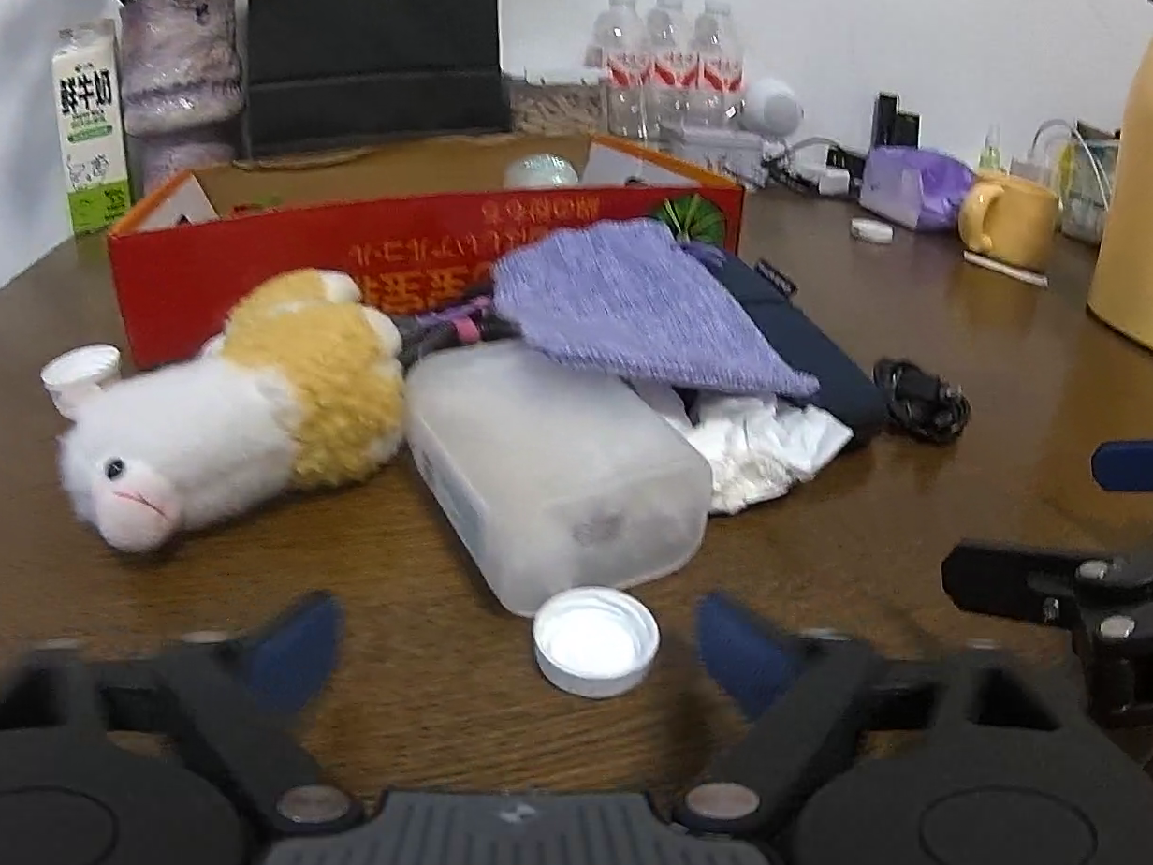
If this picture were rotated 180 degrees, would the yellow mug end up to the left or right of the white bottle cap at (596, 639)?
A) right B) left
B
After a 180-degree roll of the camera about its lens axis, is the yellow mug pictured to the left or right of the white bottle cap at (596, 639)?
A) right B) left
B
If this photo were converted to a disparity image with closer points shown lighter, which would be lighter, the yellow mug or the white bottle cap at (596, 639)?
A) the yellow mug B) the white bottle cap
B
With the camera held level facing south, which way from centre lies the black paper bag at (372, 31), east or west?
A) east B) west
A
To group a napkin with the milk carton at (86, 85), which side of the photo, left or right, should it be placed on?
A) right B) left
B
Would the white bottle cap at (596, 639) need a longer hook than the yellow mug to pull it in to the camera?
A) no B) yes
A
